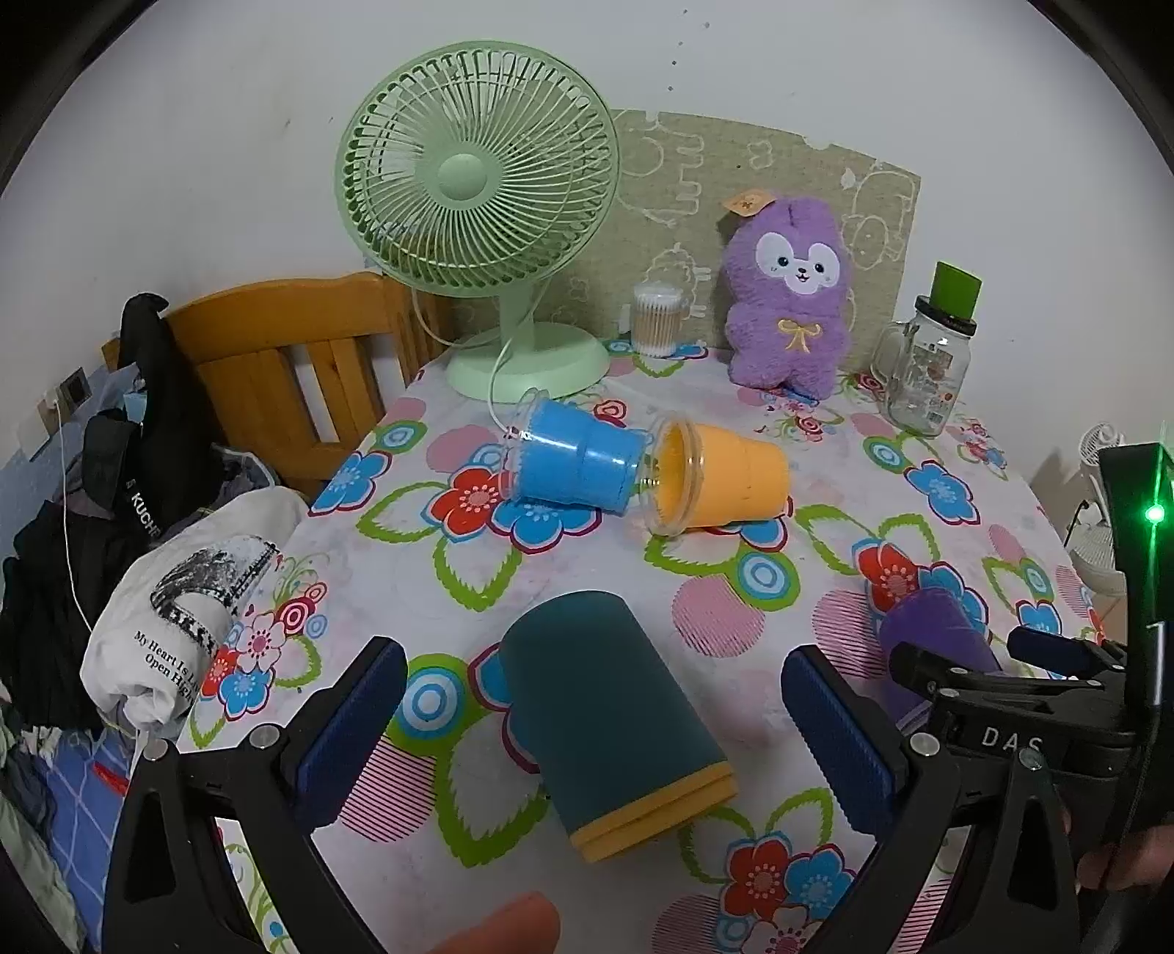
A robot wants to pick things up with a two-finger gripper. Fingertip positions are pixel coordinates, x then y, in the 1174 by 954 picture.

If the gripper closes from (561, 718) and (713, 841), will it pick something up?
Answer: No

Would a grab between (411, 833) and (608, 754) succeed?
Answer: No

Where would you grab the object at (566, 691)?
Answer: [[506, 762], [694, 685]]

